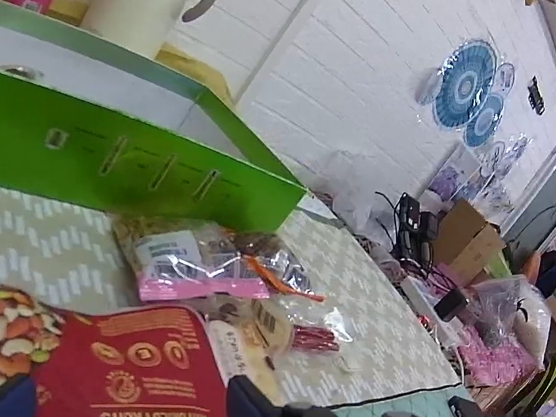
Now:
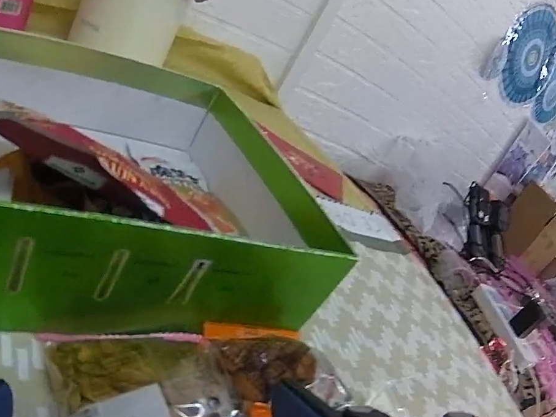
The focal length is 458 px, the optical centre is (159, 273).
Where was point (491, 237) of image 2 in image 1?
[421, 245]
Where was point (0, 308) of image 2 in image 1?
[90, 186]
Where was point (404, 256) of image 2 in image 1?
[339, 229]
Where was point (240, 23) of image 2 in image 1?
[211, 43]
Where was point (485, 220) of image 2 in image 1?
[414, 227]
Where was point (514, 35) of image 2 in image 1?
[449, 66]
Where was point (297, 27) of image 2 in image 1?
[257, 50]
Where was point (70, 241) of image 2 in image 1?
[147, 142]
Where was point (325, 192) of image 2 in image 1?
hidden
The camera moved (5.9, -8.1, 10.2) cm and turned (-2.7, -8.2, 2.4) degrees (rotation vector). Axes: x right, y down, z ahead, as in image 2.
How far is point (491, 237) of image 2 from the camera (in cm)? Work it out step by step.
In image 1: (421, 245)
Lens distortion: too large to triangulate
Estimated depth ≈ 94.9 cm
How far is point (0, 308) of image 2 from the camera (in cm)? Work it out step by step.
In image 1: (90, 186)
Lens distortion: too large to triangulate
Estimated depth ≈ 18.0 cm
